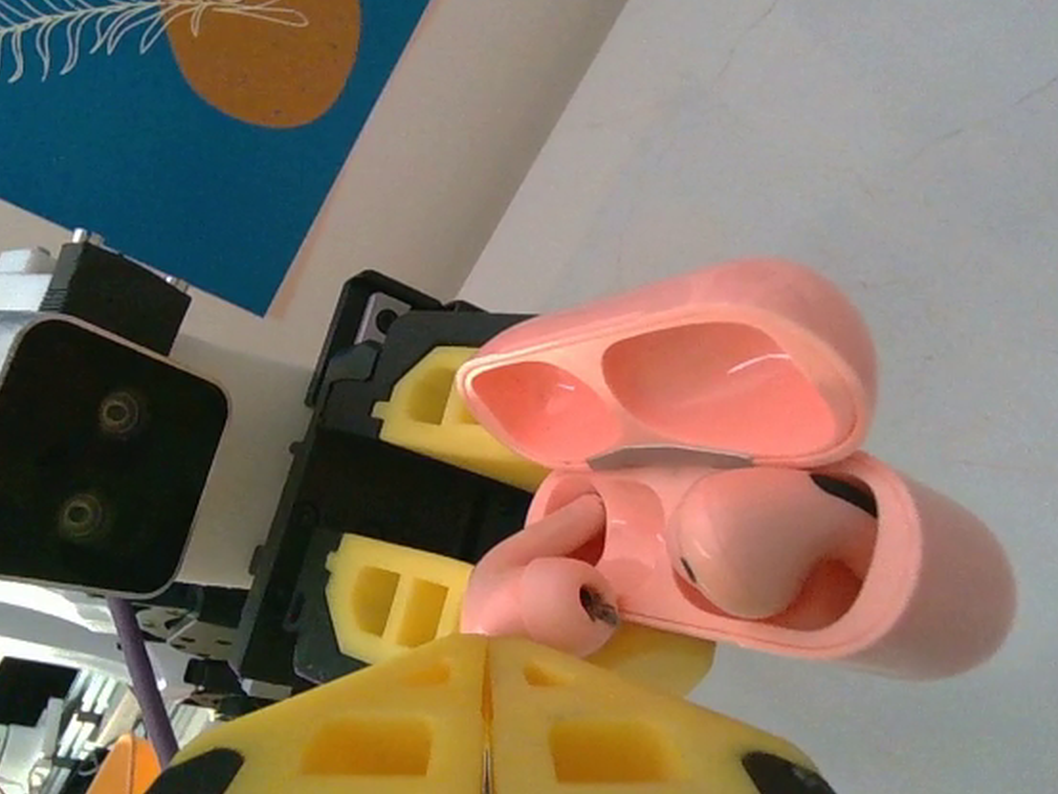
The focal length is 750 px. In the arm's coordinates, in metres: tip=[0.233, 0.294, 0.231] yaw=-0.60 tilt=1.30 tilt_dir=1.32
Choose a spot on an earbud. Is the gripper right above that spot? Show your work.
Earbud: at (544, 595)
Where the gripper would land: right of the image
Error right in the image: about 0.012 m (as if seen from straight overhead; perspective puts the point's pixel left of the landing spot)
Error up in the image: about 0.005 m
Image right, in the arm's axes = (cos(yaw), sin(yaw)) = (cos(-0.60), sin(-0.60)) = (0.825, -0.565)
Image up, in the arm's axes = (-sin(yaw), cos(yaw)) = (0.565, 0.825)
Move = error right * image right + error up * image up = 0.012 * (0.825, -0.565) + 0.005 * (0.565, 0.825) = (0.013, -0.003) m
Goal = tip + move = (0.233, 0.294) + (0.013, -0.003) = (0.246, 0.291) m
Distance to move = sqrt(0.013^2 + (-0.003)^2) = 0.013 m
Lined up (within 0.02 m)? 0.013 < 0.02, so yes
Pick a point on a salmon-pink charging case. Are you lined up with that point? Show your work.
Salmon-pink charging case: at (739, 362)
Where the gripper would land: right of the image
Error right in the image: about 0.045 m (as if seen from straight overhead; perspective puts the point's pixel left of the landing spot)
Error up in the image: about 0.019 m
Image right, in the arm's axes = (cos(yaw), sin(yaw)) = (cos(-0.60), sin(-0.60)) = (0.825, -0.565)
Image up, in the arm's axes = (-sin(yaw), cos(yaw)) = (0.565, 0.825)
Move = error right * image right + error up * image up = 0.045 * (0.825, -0.565) + 0.019 * (0.565, 0.825) = (0.048, -0.010) m
Goal = tip + move = (0.233, 0.294) + (0.048, -0.010) = (0.281, 0.284) m
Distance to move = sqrt(0.048^2 + (-0.010)^2) = 0.049 m
Lined up (within 0.02 m)? 0.049 >= 0.02, so no
